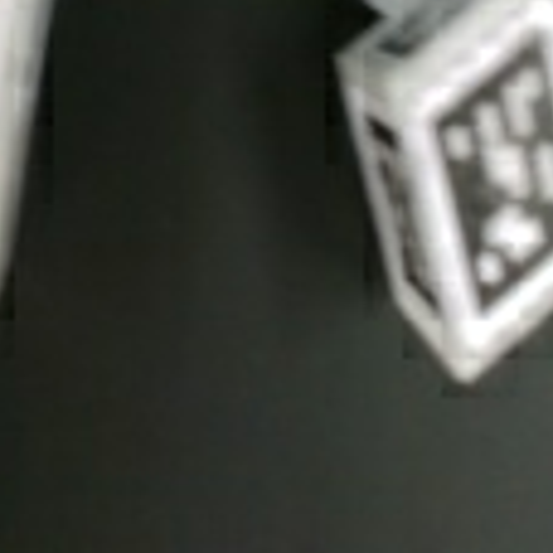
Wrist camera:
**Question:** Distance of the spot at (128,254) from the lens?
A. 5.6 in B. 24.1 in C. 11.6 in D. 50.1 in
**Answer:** A

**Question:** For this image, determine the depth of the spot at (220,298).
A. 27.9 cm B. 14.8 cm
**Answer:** B

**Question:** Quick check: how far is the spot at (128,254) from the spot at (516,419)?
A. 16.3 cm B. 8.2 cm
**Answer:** B

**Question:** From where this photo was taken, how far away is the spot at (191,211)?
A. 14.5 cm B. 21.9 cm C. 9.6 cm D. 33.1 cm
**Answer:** A

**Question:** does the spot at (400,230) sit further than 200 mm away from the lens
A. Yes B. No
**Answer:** B

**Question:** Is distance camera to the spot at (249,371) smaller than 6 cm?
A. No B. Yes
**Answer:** A

